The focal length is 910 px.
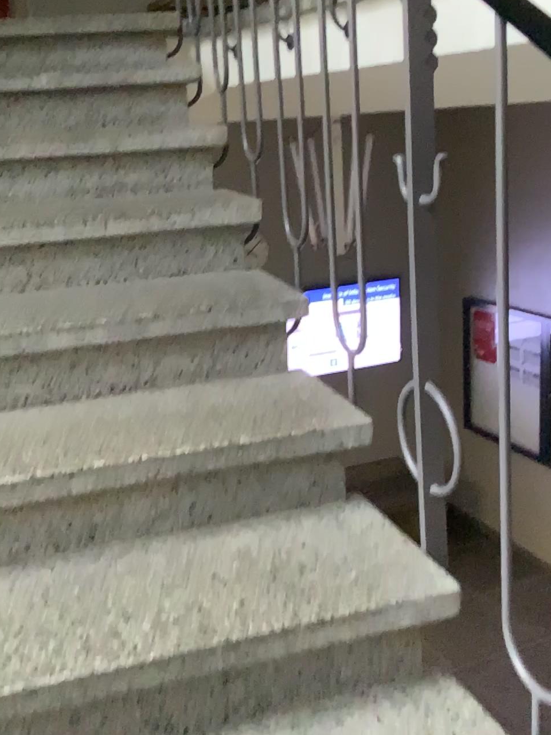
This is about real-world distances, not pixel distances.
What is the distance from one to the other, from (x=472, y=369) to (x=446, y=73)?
42cm

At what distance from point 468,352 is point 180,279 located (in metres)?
0.68

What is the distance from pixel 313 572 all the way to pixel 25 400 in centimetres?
65

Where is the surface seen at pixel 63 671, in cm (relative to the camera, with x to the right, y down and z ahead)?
(-28, 40, 120)

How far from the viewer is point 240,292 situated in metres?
1.79

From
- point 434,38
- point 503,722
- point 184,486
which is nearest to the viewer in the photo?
point 503,722

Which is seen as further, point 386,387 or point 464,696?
point 386,387

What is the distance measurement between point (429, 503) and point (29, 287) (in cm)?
93

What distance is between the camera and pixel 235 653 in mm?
1291

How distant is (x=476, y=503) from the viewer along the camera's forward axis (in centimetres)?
143

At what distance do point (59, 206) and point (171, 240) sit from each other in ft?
0.87

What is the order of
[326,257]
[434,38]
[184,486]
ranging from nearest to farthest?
[434,38] → [184,486] → [326,257]

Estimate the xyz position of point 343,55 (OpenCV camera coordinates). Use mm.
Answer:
(188, -855, 2476)

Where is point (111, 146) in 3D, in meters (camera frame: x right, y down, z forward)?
(-0.42, -0.56, 2.28)

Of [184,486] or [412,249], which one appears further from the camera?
[184,486]

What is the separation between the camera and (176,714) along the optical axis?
1.31m

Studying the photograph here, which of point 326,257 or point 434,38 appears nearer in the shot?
point 434,38

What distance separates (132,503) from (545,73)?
91 cm

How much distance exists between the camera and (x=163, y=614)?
131 cm

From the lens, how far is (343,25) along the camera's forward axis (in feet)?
7.35

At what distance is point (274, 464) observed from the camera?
5.18 ft

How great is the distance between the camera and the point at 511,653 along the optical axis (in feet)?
4.09

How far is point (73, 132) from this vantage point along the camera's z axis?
2.31 m
